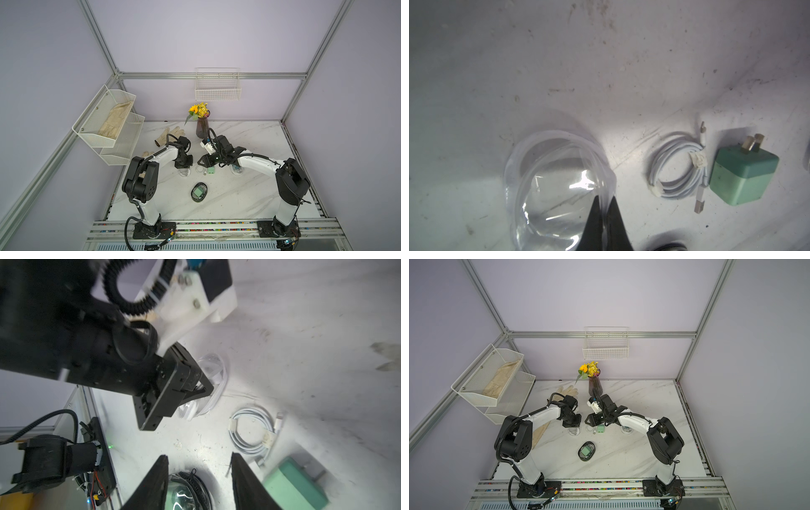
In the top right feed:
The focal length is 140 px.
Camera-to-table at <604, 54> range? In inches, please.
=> 3.5 inches
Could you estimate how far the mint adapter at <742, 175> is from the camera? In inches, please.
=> 4.7 inches
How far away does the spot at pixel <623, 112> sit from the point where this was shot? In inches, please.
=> 4.1 inches
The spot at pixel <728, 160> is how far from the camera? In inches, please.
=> 5.0 inches
